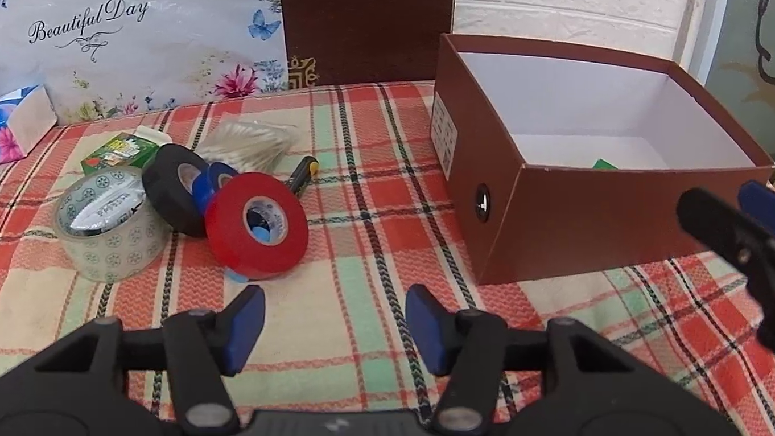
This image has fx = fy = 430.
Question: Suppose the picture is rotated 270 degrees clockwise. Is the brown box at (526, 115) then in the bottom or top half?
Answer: Top.

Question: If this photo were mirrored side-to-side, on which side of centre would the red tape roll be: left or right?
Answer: Right.

